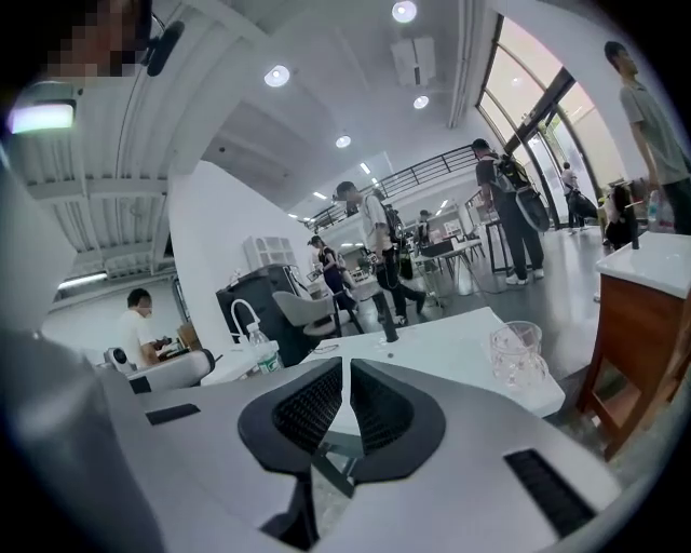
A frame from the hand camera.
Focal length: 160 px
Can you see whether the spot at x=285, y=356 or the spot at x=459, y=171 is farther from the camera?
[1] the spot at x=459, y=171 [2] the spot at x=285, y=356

1

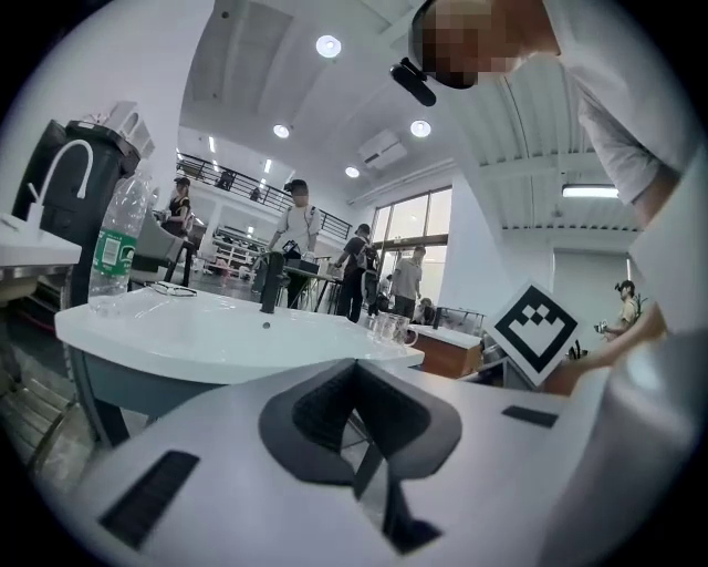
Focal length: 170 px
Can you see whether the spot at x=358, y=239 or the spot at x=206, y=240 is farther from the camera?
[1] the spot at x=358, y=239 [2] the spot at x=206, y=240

2

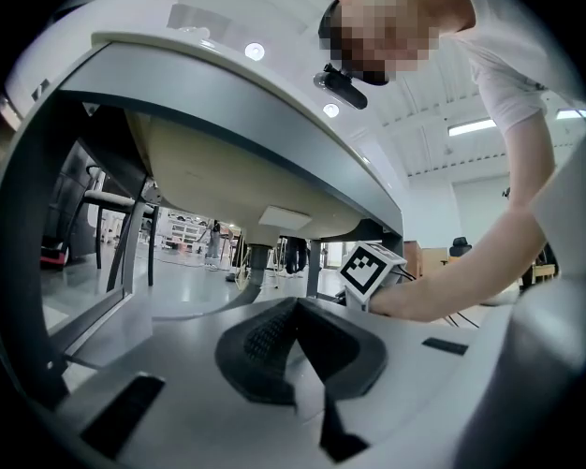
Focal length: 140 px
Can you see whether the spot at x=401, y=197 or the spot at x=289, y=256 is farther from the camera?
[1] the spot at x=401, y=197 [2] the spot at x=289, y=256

1

